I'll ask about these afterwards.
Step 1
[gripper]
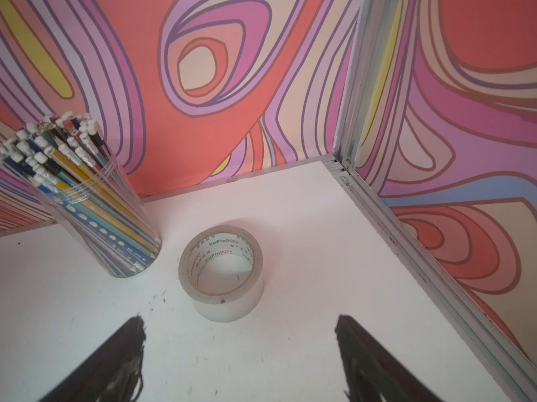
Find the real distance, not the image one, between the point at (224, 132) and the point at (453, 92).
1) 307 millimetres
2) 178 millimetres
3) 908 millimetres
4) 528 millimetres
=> 1
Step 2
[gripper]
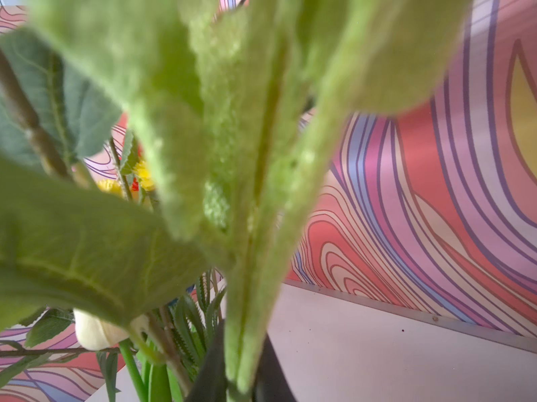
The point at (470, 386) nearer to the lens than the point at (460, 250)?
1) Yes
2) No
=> 1
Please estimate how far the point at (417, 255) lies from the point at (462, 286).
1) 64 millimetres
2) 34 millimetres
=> 1
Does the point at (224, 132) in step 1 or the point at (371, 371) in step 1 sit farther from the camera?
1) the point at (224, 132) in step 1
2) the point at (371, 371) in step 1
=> 1
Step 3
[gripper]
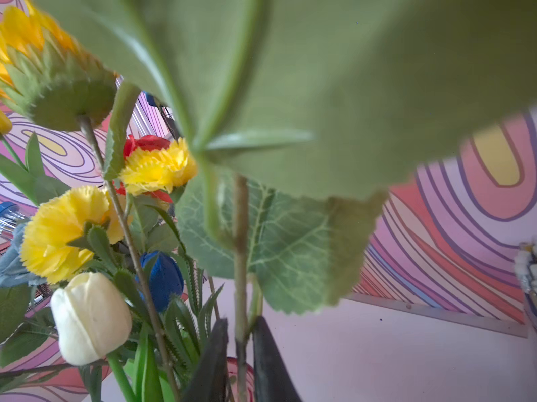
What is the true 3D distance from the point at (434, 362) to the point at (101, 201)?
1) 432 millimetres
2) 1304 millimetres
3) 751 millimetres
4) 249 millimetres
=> 1
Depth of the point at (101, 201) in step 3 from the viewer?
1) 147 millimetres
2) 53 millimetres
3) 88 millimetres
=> 1
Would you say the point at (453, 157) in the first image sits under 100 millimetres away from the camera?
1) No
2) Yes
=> 1
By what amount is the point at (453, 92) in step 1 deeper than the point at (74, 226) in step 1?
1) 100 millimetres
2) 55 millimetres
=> 2
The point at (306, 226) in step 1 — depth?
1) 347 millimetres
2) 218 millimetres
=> 1
